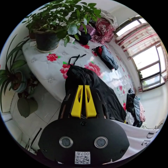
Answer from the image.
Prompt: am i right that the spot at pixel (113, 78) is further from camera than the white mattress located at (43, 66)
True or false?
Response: True

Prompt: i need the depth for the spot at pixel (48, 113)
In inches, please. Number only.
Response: 28.3

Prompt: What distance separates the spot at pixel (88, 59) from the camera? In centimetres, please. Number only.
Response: 43.5

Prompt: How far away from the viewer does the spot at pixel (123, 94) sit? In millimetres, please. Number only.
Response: 660

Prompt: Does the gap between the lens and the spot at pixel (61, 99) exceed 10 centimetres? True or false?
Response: True

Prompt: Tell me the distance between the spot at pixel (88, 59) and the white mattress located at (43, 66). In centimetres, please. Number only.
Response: 37.5

